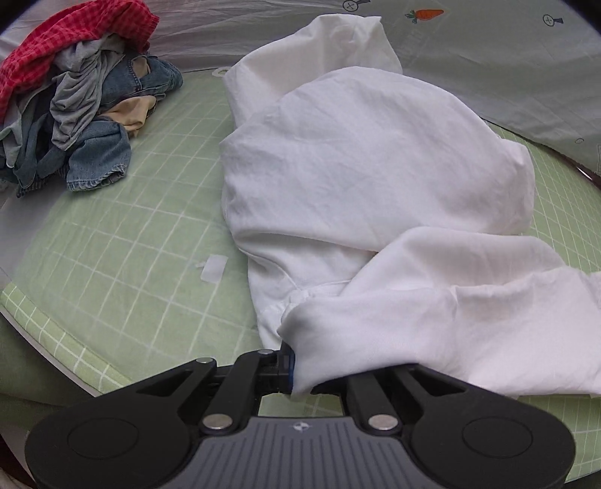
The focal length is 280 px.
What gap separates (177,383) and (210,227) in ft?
0.760

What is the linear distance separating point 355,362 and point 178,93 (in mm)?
586

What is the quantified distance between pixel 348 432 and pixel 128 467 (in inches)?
1.95

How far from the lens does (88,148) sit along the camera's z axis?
0.295 metres

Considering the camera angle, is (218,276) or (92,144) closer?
(218,276)

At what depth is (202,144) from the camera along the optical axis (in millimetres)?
354

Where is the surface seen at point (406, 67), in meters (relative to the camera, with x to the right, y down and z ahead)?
(0.225, -0.438, 0.439)

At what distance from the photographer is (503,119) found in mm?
428

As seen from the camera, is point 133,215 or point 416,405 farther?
point 133,215

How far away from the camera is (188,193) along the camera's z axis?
1.020 ft

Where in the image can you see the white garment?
(368, 181)

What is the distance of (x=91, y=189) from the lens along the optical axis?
1.046 ft

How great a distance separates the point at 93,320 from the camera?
0.774ft

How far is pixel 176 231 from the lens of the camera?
28.6cm

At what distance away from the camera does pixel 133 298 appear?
25.0 cm

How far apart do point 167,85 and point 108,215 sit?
30.0 cm

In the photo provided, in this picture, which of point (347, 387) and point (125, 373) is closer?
point (347, 387)

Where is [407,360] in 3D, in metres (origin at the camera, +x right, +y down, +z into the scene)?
(0.038, 0.030, 0.091)
